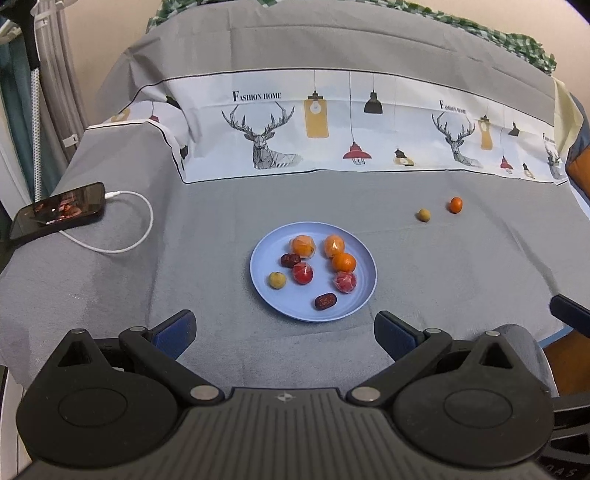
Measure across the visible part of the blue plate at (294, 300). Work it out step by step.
Actual size ≈ 19.7 cm
Opposite edges: (250, 272), (376, 272)
Apparent size = 376 - 250 = 126 px
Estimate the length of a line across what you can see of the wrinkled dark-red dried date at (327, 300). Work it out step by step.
Actual size ≈ 3.4 cm
Opposite edges: (314, 305), (336, 297)
Apparent size = √((336 - 314)² + (305 - 297)²) = 23 px
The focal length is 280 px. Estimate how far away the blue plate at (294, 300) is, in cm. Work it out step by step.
Depth = focal length × actual size / apparent size = 280 × 19.7 / 126 = 43.8 cm
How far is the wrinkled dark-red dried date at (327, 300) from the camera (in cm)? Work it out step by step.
Depth = focal length × actual size / apparent size = 280 × 3.4 / 23 = 41.4 cm
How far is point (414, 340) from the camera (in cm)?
9.6
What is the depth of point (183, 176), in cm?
59.6
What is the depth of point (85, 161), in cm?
38.1
